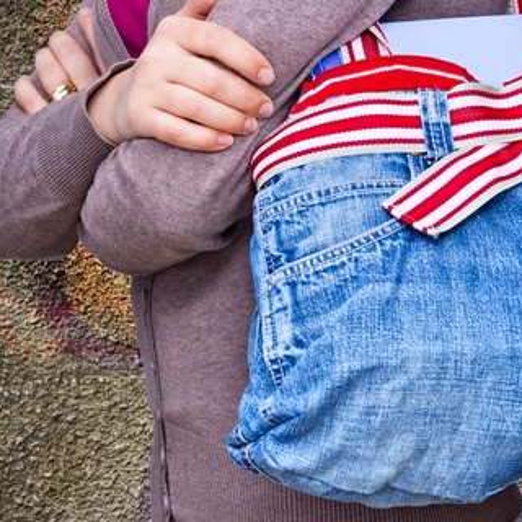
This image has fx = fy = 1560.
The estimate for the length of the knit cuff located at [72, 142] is 11 centimetres.
